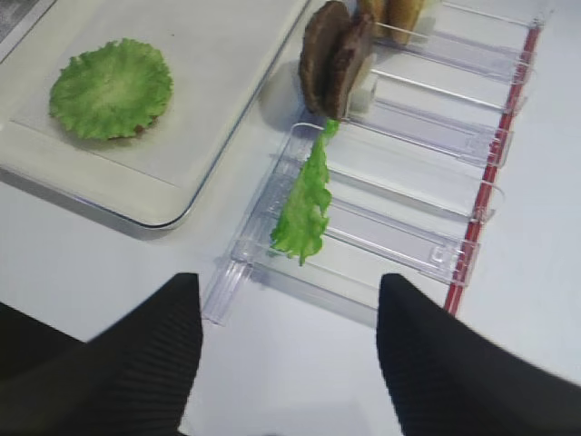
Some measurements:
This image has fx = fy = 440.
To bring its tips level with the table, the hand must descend 23 cm.
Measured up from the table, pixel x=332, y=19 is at 9 cm.
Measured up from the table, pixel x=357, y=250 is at 0 cm.
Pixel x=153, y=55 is 2 cm above the table.
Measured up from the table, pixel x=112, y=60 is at 2 cm.
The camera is 35 cm above the table.
